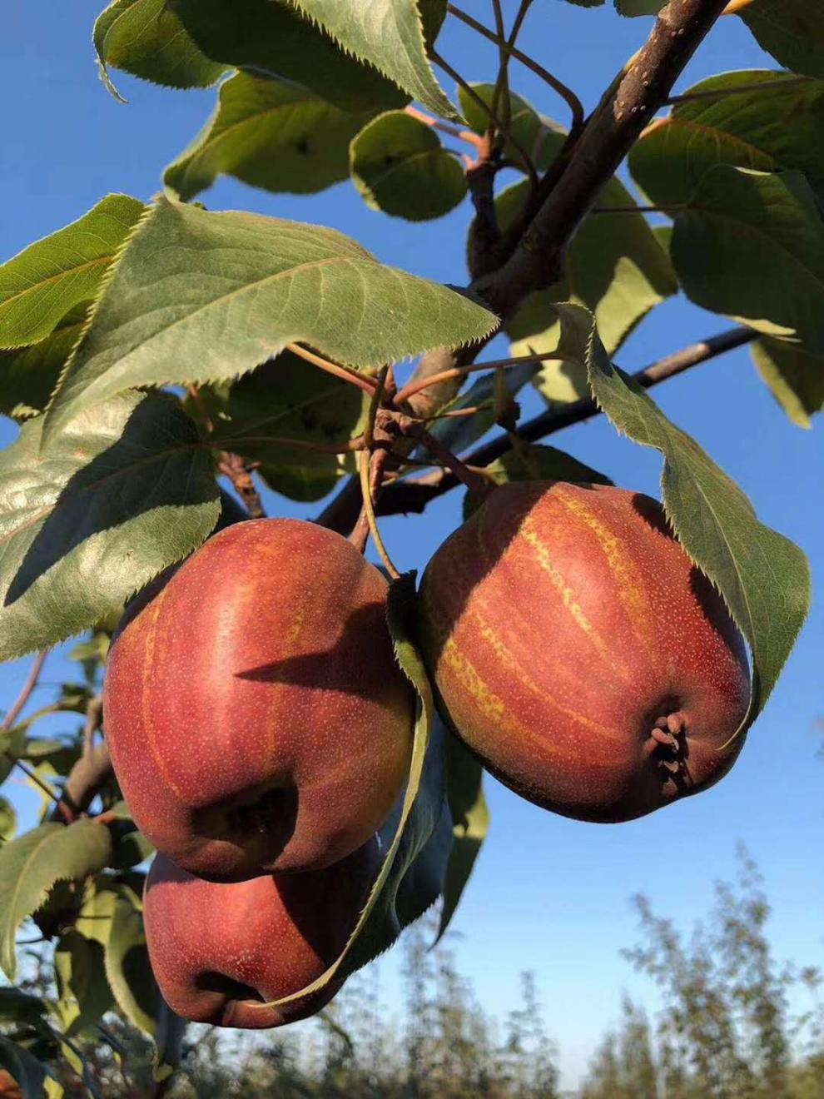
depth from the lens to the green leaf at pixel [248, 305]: 309 mm
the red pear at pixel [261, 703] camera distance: 337 mm
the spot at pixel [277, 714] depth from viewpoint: 337 mm
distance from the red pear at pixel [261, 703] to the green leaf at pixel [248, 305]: 85 mm
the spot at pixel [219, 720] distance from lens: 336 mm
